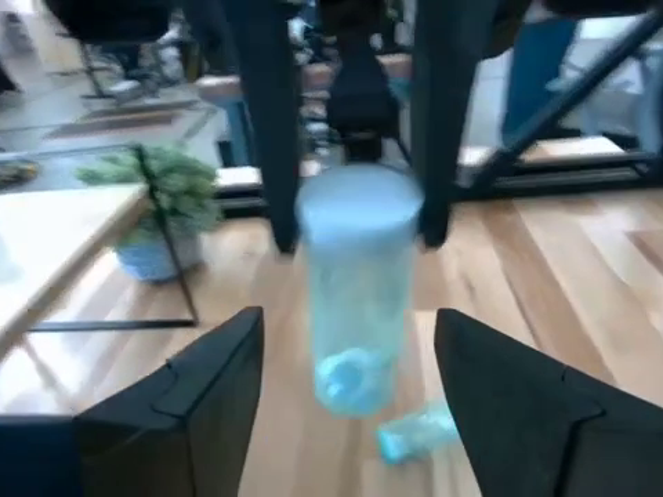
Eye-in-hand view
Distance between the spot at column 497, row 474 and the spot at column 655, row 164 please
(in metres) Reply in plain English.
=> distance from the spot at column 497, row 474 to the spot at column 655, row 164 is roughly 0.58 m
How far into the scene is the spot at column 22, row 25, counting from the camera, in metres? Reply in plain English.
=> The depth at the spot at column 22, row 25 is 4.55 m.
What's the camera depth reading for the spot at column 474, row 396, in metres? Reply in plain English.
=> The depth at the spot at column 474, row 396 is 0.09 m.
Between the spot at column 491, row 413 and the spot at column 22, row 25, what's the distance, in metres? Reply in plain English.
=> The spot at column 491, row 413 and the spot at column 22, row 25 sit about 6.01 m from each other.
How much distance separates the camera from the spot at column 491, row 413, in metres? Reply in plain English.
=> Looking through the camera, the spot at column 491, row 413 is about 0.08 m away.
For my depth test, please say which of the spot at column 497, row 474 and the spot at column 198, row 221 is the farther object. Reply in plain English.
=> Between the spot at column 497, row 474 and the spot at column 198, row 221, the greater distance from the camera belongs to the spot at column 198, row 221.
how far is it the spot at column 474, row 396 to the spot at column 205, row 222
(in metres) Reply in plain English.
=> The spot at column 474, row 396 and the spot at column 205, row 222 are 0.42 m apart.
What is the distance between the camera and the spot at column 655, row 164, in metres? Reply in plain English.
=> The range from the camera to the spot at column 655, row 164 is 0.53 m.
